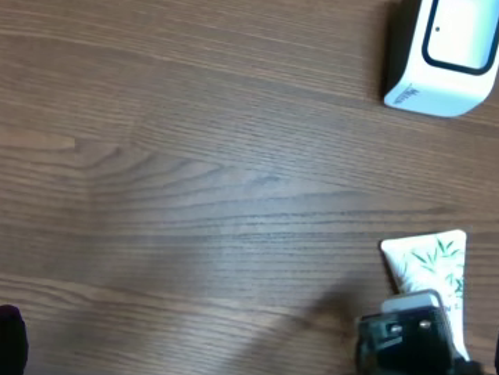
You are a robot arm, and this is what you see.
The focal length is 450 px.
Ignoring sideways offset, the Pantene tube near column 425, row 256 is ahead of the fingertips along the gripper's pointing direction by 28.9cm.
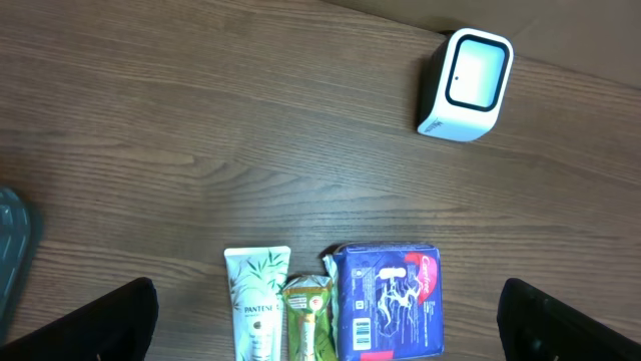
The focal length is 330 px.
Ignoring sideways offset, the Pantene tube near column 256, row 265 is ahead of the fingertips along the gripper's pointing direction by 22.6cm.
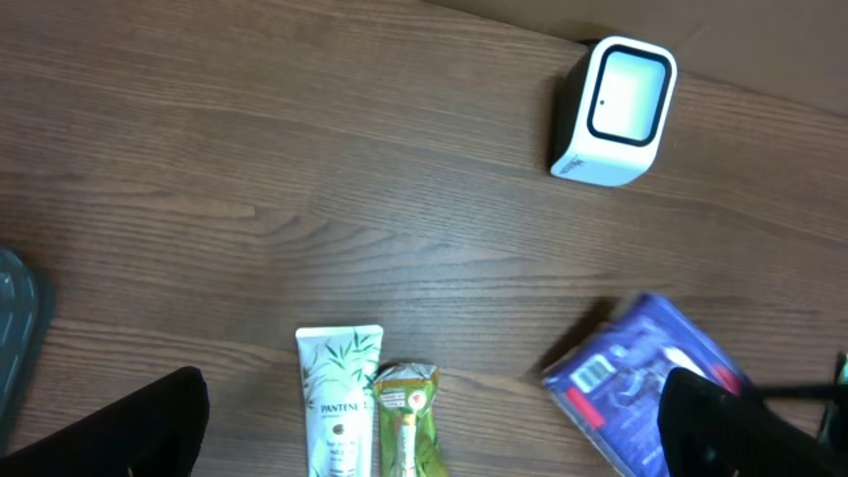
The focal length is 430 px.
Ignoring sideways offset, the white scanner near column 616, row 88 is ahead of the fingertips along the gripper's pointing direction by 35.1cm.
